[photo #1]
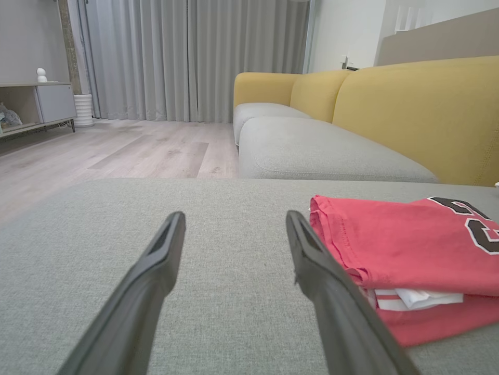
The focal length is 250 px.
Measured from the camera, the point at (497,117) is 67.0 cm away.
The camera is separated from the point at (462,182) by 75.0 cm.
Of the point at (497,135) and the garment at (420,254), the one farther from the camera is the point at (497,135).
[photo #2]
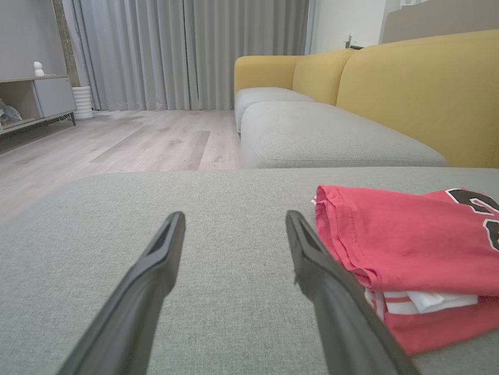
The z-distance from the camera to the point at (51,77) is 222.1 cm.
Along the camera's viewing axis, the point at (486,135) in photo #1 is 69.2 cm out.
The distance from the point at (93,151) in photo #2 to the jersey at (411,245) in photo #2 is 204.9 cm.
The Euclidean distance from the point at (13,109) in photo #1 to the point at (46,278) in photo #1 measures 273.7 cm.
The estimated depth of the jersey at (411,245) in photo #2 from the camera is 22.6 cm.
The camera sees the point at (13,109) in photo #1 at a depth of 205.9 cm.
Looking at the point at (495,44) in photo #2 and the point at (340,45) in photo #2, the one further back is the point at (340,45) in photo #2.
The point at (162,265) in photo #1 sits 7.5 cm from the camera.
